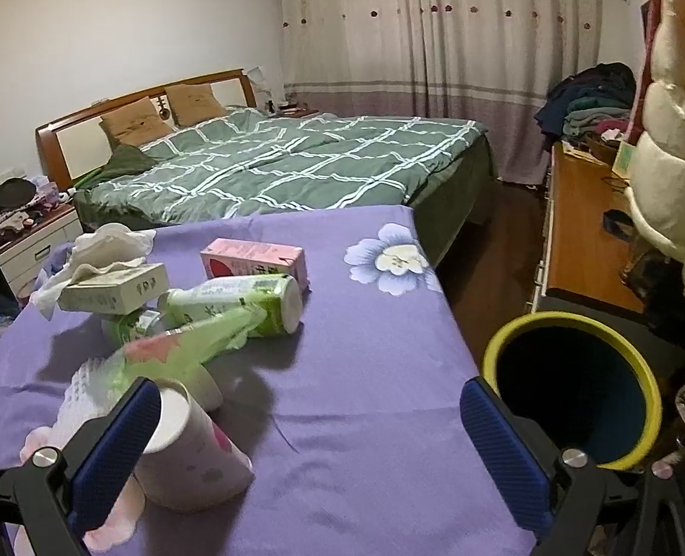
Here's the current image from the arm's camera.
Input: Is the pink carton at (254, 260) more in the foreground than the pale green box at (112, 289)?
Output: Nope.
Input: Tell me the distance between the pink carton at (254, 260) and the wooden cabinet at (585, 236). Answer in mm.
Output: 884 mm.
Input: Less than 500 mm between the lens and the wooden cabinet at (585, 236)?
Output: Nope.
Input: Has the green plastic bag at (189, 348) got more than 340 mm of space between it and the camera?
Output: Nope.
Input: So which is further, point (479, 87) or point (324, 315)?
Output: Point (479, 87).
